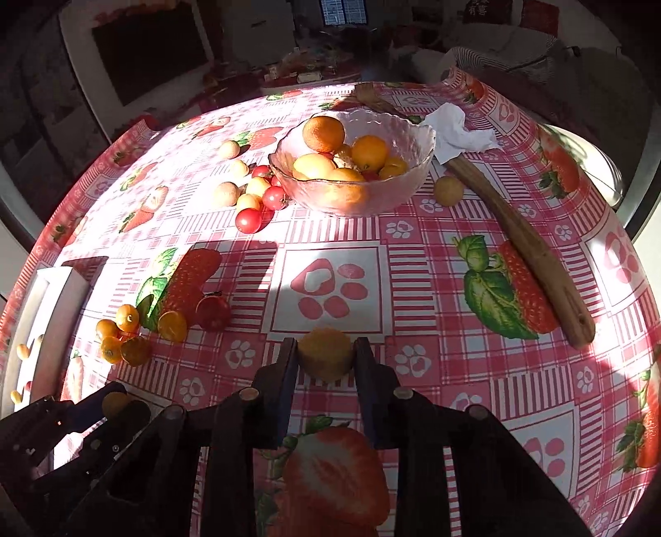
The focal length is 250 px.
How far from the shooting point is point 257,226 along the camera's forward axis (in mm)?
186

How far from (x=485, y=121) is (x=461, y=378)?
0.345m

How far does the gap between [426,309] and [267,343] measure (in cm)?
9.3

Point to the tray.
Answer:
[49, 313]

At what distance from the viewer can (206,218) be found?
0.719ft

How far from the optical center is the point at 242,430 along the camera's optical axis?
61mm

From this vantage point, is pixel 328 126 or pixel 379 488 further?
pixel 328 126

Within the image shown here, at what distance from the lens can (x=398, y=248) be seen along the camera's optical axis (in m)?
0.164

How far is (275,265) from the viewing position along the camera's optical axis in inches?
6.79

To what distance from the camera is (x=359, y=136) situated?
0.673ft

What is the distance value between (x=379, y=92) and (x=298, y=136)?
301mm

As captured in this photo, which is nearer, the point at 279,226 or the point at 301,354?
the point at 301,354

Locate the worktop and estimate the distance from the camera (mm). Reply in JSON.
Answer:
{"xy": [413, 256], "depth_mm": 159}

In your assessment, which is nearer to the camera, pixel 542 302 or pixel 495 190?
pixel 542 302

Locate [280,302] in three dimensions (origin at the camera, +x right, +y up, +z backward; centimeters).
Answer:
(-2.7, -1.3, -15.5)

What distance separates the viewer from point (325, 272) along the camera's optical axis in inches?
6.40

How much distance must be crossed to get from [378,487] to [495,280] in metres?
0.139

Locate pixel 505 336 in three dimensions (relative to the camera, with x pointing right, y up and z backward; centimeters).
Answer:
(10.5, -3.2, -11.8)

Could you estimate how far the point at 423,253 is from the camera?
158 mm

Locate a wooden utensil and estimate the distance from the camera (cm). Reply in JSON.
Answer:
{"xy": [525, 247], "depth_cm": 13.9}
